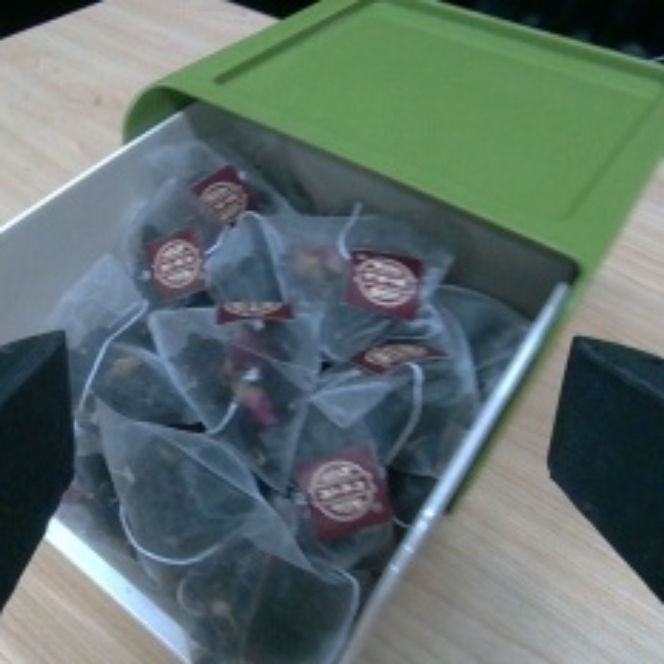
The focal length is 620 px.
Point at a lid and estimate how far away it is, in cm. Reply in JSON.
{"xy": [514, 121], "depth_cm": 19.2}
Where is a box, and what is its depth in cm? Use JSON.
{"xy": [437, 115], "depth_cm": 19.3}
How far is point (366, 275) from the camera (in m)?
0.166
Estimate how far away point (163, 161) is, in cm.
20.4
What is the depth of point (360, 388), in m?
0.153
